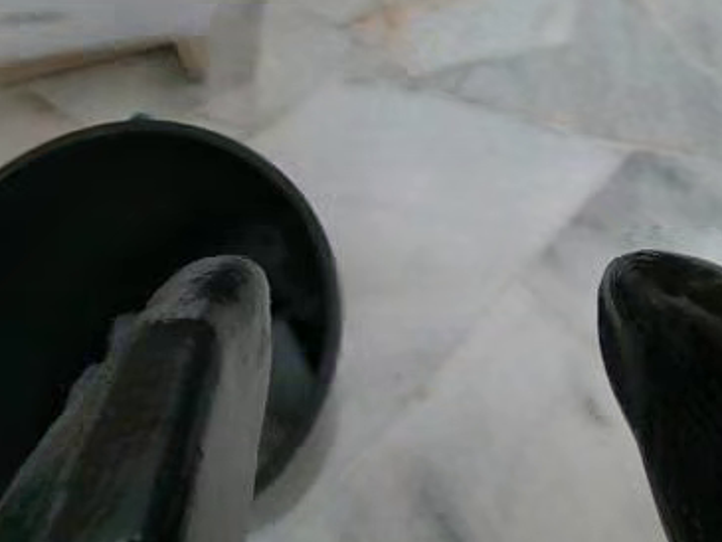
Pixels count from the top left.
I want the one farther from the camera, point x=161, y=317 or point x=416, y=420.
Point x=416, y=420.
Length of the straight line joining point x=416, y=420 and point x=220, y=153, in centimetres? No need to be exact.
32 cm.
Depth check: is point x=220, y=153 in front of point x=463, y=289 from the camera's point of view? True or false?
True.
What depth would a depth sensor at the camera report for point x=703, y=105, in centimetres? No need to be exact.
80 cm.
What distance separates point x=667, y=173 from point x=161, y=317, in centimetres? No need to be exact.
78 cm.
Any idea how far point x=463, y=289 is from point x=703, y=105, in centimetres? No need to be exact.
30 cm.
